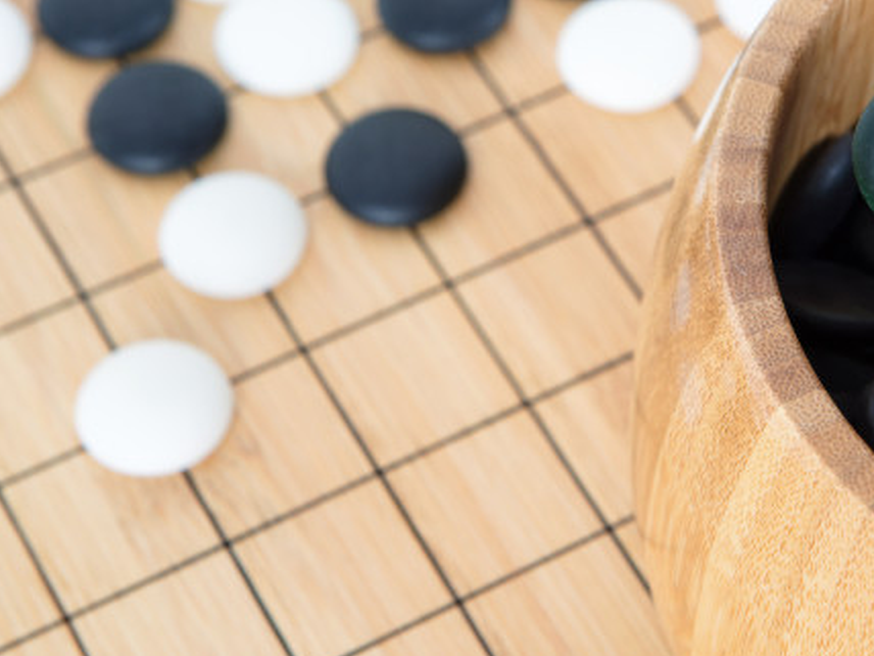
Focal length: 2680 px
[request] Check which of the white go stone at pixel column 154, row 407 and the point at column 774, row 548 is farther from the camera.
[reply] white go stone at pixel column 154, row 407
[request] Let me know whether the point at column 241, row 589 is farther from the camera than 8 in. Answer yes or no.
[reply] yes
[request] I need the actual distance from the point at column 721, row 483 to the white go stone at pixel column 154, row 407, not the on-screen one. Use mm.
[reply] 116
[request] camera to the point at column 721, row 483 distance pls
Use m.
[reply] 0.296
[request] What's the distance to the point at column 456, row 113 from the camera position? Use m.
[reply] 0.422
